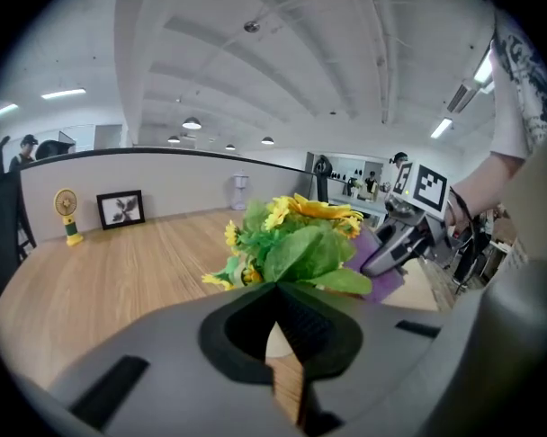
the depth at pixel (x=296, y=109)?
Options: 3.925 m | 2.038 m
3.925 m
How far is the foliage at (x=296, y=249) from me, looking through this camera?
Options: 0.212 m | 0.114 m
0.114 m
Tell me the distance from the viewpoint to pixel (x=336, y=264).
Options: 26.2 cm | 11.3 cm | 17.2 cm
11.3 cm
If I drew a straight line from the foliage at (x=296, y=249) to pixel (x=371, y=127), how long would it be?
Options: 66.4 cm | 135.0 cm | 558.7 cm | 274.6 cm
558.7 cm
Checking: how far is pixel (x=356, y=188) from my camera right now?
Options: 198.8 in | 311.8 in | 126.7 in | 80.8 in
80.8 in
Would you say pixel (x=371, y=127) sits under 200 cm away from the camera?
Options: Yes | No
No
